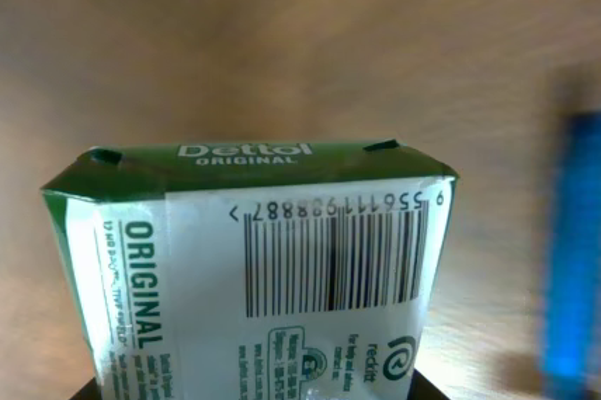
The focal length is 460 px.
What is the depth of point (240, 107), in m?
0.121
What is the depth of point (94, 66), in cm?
11.5
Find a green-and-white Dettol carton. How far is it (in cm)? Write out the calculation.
Location: (250, 250)
Edge pixels: (79, 307), (427, 303)
Apparent size = √((427 - 79)² + (307 - 303)²) = 348 px
Actual size ≈ 4.9 cm
Depth = focal length × actual size / apparent size = 460 × 4.9 / 348 = 6.5 cm
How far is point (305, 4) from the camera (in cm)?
11.3
